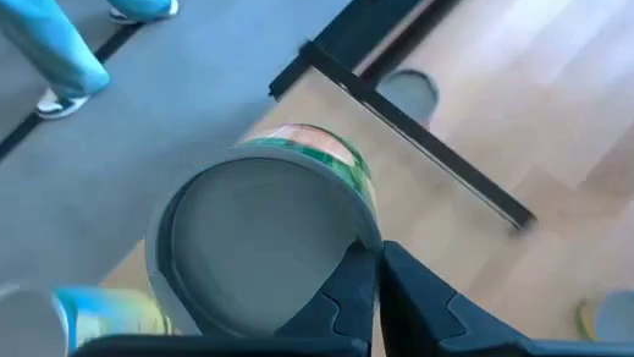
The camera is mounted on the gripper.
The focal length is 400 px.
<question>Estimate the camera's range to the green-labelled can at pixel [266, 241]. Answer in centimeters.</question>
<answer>12.0 centimeters</answer>
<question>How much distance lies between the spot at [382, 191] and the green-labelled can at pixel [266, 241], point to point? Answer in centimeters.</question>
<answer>17.8 centimeters</answer>
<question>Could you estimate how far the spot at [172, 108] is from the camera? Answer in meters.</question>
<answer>1.530 meters</answer>
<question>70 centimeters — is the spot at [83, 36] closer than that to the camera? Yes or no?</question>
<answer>No</answer>
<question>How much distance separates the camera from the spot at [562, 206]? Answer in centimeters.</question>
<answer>39.9 centimeters</answer>
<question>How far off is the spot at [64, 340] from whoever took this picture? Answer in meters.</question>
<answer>0.195 meters</answer>
